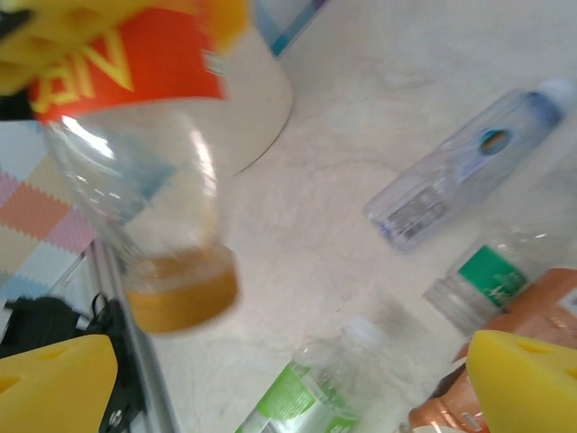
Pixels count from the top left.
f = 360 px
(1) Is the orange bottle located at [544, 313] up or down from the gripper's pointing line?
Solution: down
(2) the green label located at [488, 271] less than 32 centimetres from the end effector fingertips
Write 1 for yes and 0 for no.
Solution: 1
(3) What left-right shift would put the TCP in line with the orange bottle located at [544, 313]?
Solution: 13.8 centimetres to the right
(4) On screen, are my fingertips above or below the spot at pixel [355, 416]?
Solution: above
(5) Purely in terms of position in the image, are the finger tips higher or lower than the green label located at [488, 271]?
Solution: lower
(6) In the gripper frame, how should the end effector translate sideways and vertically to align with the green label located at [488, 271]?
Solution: 13.1 centimetres to the right and 6.0 centimetres down
